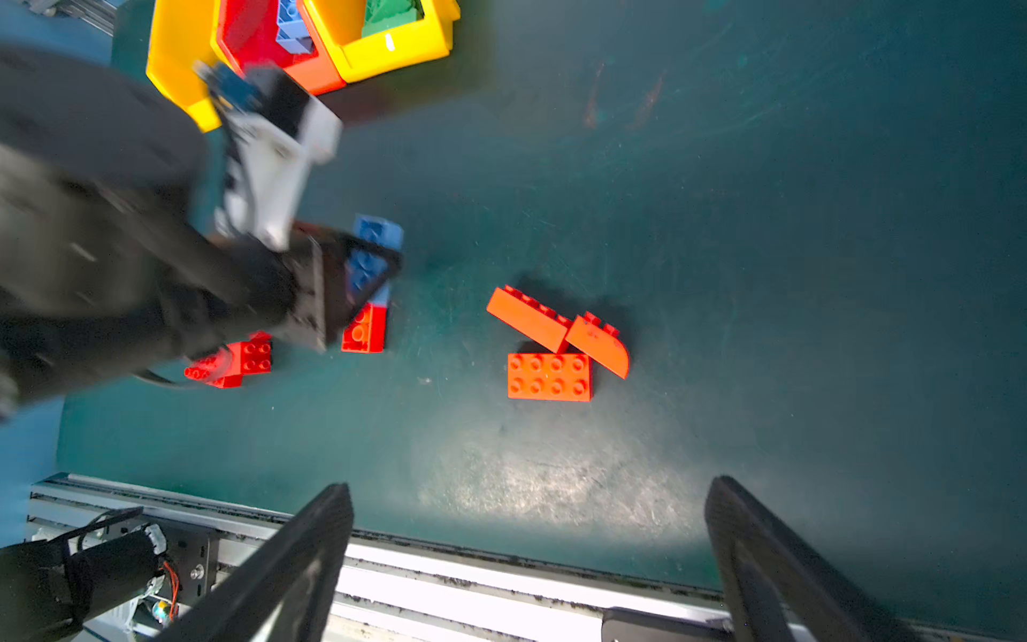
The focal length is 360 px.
**Printing this photo line by line beginning at the top, would the red lego at (554, 377) start printing earlier than the blue brick at (372, 228)?
(A) yes
(B) no**
B

**Approaching the blue brick at (372, 228) to sweep it apart from the red lego at (554, 377): come at it from the right or left, in camera terms?
(A) right
(B) left**
A

**Trimming the image upward from its lower edge, which of the blue brick at (372, 228) or the red lego at (554, 377) is the first to be trimmed off?
(A) the red lego
(B) the blue brick**
A

